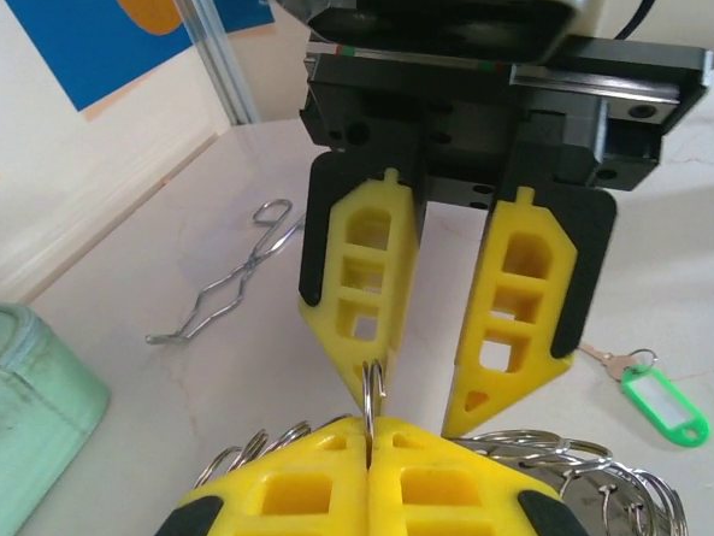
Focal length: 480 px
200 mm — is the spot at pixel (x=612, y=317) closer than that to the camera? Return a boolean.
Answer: False
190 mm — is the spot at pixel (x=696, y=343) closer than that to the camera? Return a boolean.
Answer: False
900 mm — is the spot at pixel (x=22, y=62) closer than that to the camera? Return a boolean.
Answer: True
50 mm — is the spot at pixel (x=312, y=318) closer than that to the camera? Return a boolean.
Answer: False
